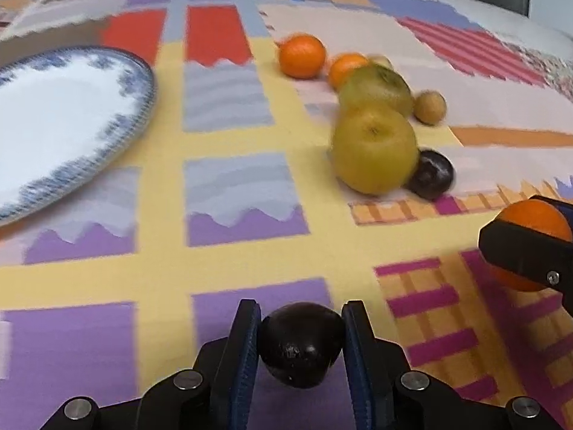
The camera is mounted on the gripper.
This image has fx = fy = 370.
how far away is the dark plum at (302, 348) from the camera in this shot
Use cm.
~10.5 cm
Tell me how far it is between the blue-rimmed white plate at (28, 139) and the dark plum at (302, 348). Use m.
~0.229 m
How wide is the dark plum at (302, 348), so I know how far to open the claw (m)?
~0.026 m
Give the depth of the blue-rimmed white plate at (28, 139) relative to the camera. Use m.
~0.200 m
